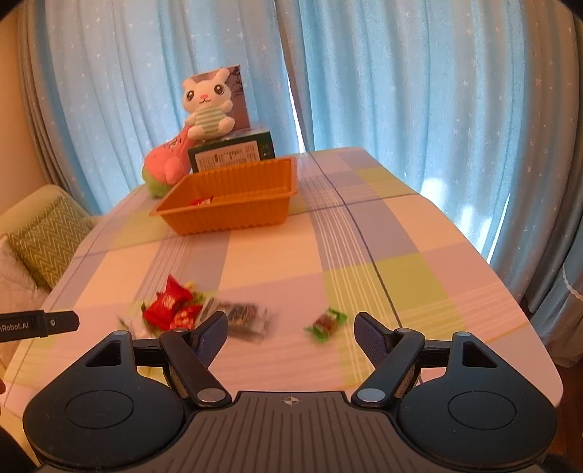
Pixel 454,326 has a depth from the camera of 10.0 in.
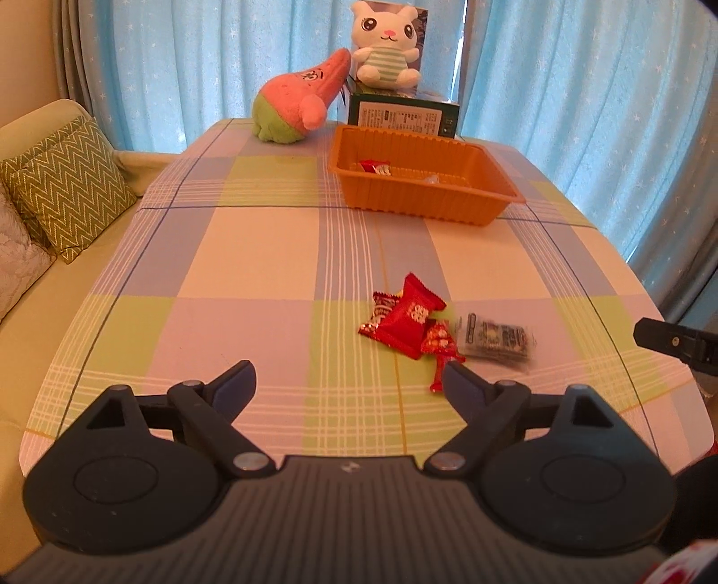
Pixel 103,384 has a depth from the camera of 9.2 in.
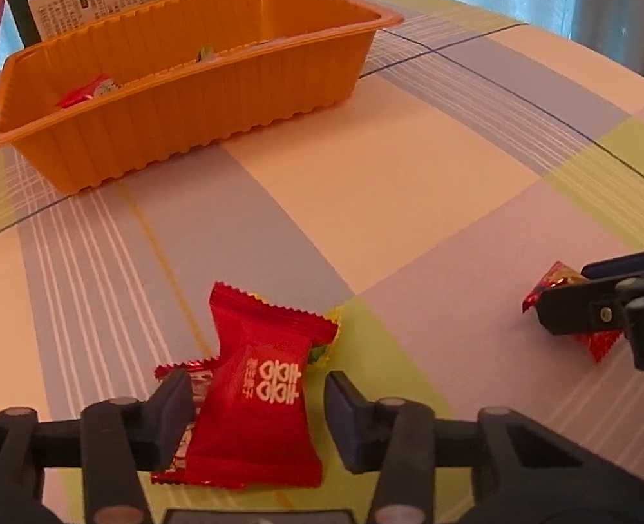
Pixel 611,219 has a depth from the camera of 9.4 in.
